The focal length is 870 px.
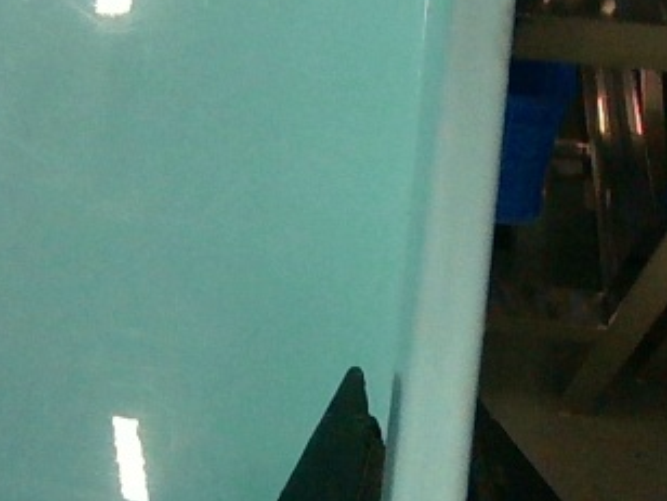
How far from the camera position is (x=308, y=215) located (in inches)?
6.44

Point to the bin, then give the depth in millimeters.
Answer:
(18, 131), 163 millimeters

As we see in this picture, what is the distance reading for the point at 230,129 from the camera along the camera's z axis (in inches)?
6.22

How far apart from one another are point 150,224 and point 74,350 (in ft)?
0.088

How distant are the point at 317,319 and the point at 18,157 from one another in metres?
0.064

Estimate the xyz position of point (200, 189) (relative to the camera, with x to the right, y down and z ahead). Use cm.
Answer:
(-2.4, -1.1, 15.9)

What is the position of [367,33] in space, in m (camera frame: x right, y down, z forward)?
(0.007, -0.042, 0.166)

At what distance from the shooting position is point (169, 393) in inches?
6.20

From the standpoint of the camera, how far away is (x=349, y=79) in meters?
0.166

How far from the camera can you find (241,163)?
0.160m

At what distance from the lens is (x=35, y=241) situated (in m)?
0.162

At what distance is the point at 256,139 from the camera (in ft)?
0.525

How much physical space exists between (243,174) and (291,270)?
20 millimetres

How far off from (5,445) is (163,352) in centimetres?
3.5

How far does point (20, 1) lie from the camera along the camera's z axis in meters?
0.161
